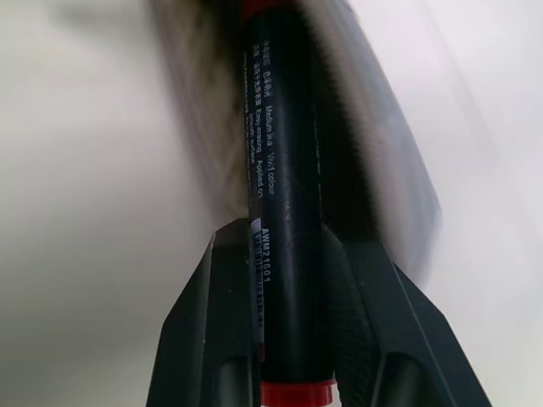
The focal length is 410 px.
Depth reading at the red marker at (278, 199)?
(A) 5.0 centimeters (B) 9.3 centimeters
B

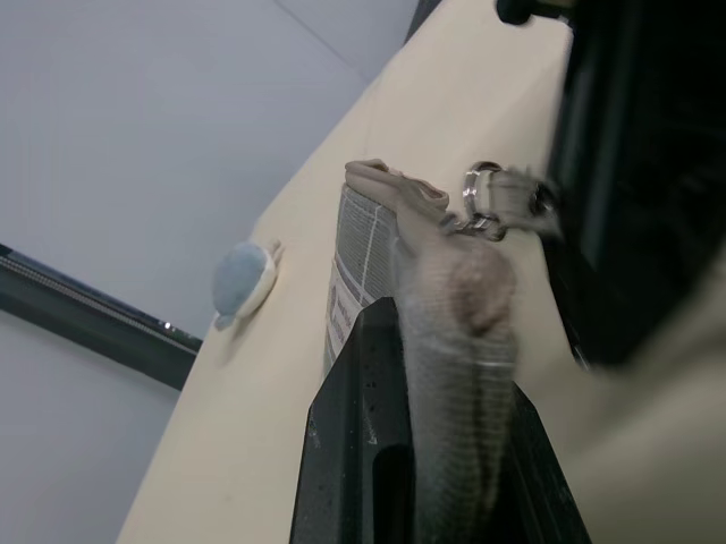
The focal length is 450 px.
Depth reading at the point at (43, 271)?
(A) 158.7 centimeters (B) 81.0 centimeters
B

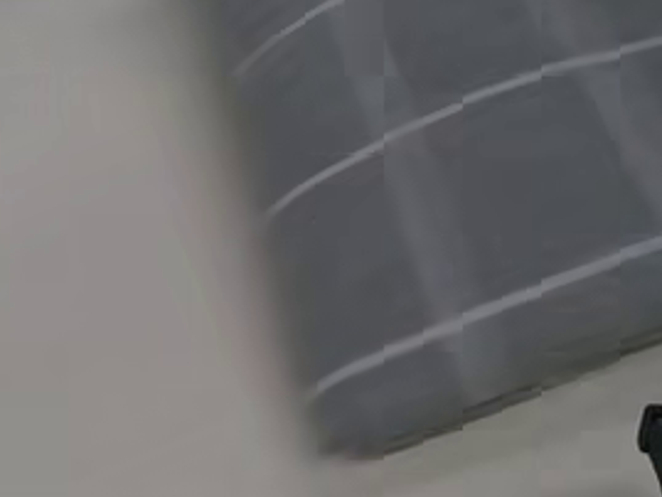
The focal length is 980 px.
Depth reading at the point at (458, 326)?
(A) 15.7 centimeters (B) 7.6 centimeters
A

